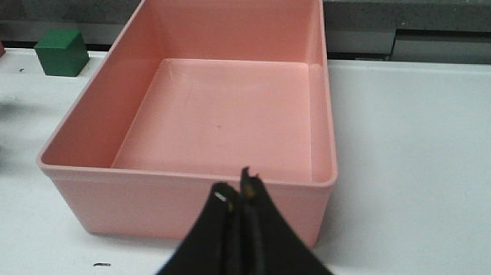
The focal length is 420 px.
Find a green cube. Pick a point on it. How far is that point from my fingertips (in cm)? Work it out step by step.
Where the fingertips would meet: pixel (241, 213), depth ≈ 11.7 cm
Green cube: pixel (61, 50), depth ≈ 57.9 cm
Ahead = object depth − fingertip depth = 57.9 − 11.7 = 46.2 cm
Right of the fingertips ≈ -23.7 cm
Down from the fingertips ≈ -10.0 cm
Total distance = √(ahead² + right² + down²) = √(46.2² + (-23.7)² + (-10.0)²) = 52.9 cm
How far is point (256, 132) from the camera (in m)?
0.495
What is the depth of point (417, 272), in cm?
35.8
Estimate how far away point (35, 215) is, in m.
0.423
